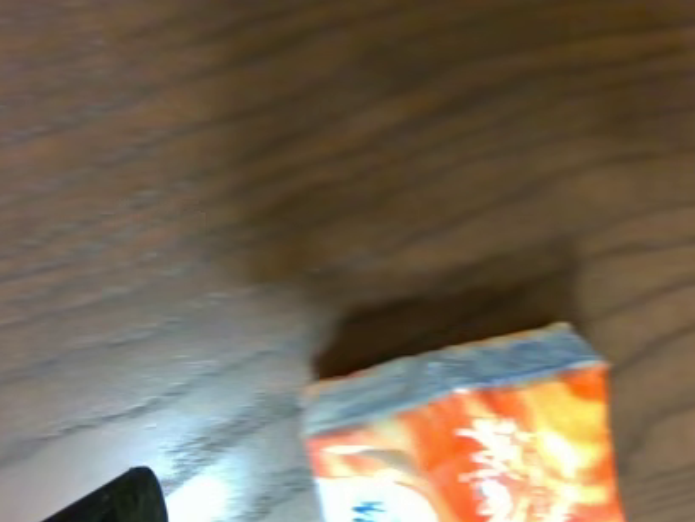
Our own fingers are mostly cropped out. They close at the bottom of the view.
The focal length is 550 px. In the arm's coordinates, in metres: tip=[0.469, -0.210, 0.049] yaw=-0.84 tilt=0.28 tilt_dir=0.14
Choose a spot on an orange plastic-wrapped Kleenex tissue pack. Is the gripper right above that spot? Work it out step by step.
Orange plastic-wrapped Kleenex tissue pack: pixel (459, 448)
Spot straight below the gripper: (404, 439)
Offset right in the picture ≈ 0.012 m
Offset up in the picture ≈ -0.004 m
Picture right, in the arm's axes = (cos(yaw), sin(yaw)) = (cos(-0.84), sin(-0.84)) = (0.667, -0.745)
Picture up, in the arm's axes = (-sin(yaw), cos(yaw)) = (0.745, 0.667)
Move = offset right × picture right + offset up × picture up = 0.012 × (0.667, -0.745) + (-0.004) × (0.745, 0.667) = (0.005, -0.012) m
Target = tip + move = (0.469, -0.210) + (0.005, -0.012) = (0.474, -0.222) m
Distance to move = √(0.005² + (-0.012)²) = 0.013 m
Lined up (within 0.02 m)? 0.013 < 0.02, so yes
